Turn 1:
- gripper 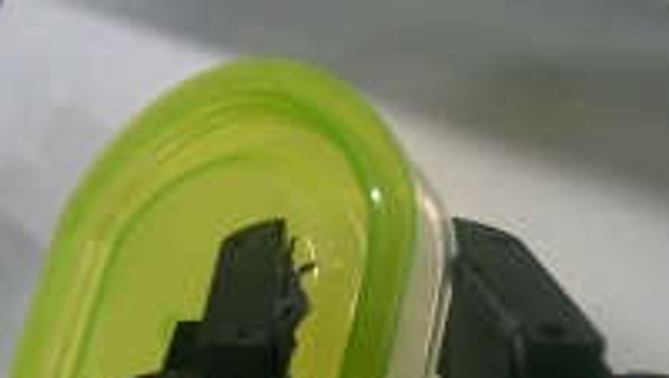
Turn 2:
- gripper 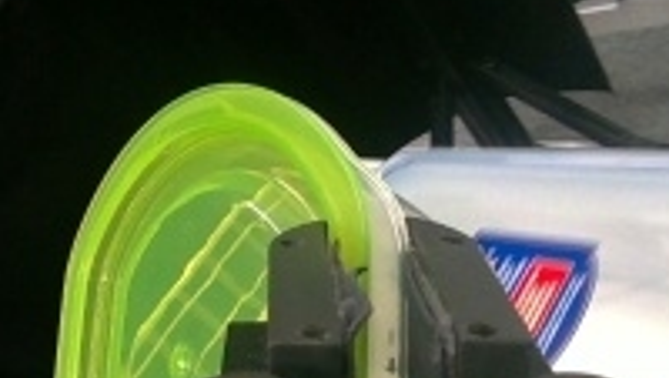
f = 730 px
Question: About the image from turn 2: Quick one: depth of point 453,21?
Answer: 59.6in.

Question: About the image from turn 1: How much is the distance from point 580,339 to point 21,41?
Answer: 15.7in.

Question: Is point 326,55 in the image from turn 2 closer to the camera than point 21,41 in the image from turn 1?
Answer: No.

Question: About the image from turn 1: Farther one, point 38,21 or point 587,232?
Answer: Point 38,21.

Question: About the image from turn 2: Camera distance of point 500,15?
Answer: 56.7in.

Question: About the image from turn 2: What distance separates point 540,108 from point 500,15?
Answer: 8.0in.

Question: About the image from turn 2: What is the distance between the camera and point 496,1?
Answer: 56.0in.

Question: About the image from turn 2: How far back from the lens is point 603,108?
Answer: 67.1in.

